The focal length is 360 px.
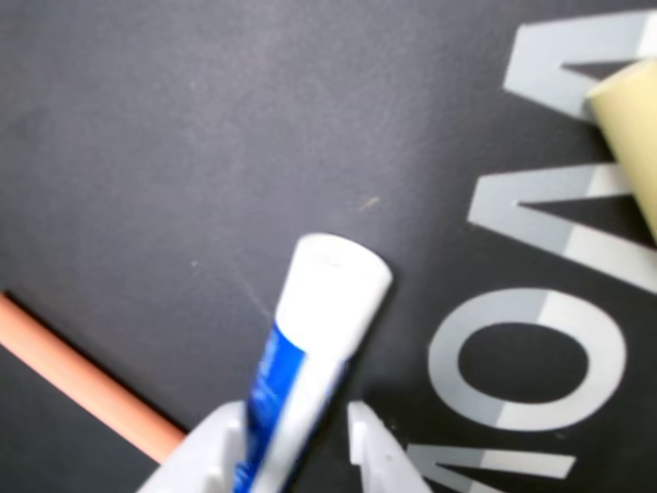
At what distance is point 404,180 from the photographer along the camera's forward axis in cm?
7.0

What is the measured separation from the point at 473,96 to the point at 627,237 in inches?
1.53

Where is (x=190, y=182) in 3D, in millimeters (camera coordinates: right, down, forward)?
(-30, -15, 79)

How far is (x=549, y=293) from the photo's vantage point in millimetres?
72

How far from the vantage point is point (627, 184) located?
2.46 inches

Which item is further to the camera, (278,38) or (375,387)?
(375,387)

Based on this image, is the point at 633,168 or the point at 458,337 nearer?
the point at 633,168

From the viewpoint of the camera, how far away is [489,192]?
68 mm

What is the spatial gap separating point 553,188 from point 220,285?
0.243 feet

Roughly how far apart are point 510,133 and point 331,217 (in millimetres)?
36

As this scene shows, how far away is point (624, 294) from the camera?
0.227 feet

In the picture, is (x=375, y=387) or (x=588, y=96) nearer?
(x=588, y=96)

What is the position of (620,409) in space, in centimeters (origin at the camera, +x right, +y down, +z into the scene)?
(6.5, 3.5, 7.8)

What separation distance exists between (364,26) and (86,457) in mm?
159

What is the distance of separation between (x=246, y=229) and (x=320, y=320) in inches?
1.04

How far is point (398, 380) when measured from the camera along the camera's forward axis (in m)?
0.09

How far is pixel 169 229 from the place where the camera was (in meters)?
0.09

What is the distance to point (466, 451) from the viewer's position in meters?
0.09

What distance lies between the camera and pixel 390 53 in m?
0.06

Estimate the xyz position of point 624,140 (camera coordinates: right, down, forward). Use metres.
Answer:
(0.045, -0.017, 0.054)

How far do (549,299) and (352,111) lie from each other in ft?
0.18
